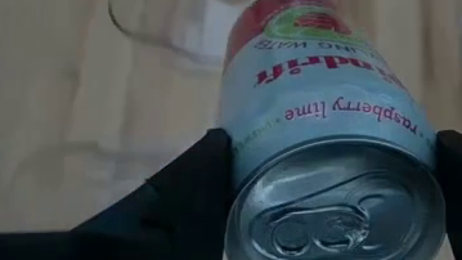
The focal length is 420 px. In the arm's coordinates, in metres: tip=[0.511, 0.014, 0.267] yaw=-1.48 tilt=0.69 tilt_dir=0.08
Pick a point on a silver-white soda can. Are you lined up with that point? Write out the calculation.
Silver-white soda can: pixel (321, 111)
Spot straight below the gripper: (330, 146)
Error right in the picture: about -0.004 m
Error up in the picture: about 0.005 m
Picture right, in the arm's axes = (cos(yaw), sin(yaw)) = (cos(-1.48), sin(-1.48)) = (0.091, -0.996)
Picture up, in the arm's axes = (-sin(yaw), cos(yaw)) = (0.996, 0.091)
Move = error right * picture right + error up * picture up = -0.004 * (0.091, -0.996) + 0.005 * (0.996, 0.091) = (0.005, 0.004) m
Goal = tip + move = (0.511, 0.014) + (0.005, 0.004) = (0.516, 0.018) m
Length of the move = sqrt(0.005^2 + 0.004^2) = 0.006 m
Lined up (within 0.02 m)? 0.006 < 0.02, so yes
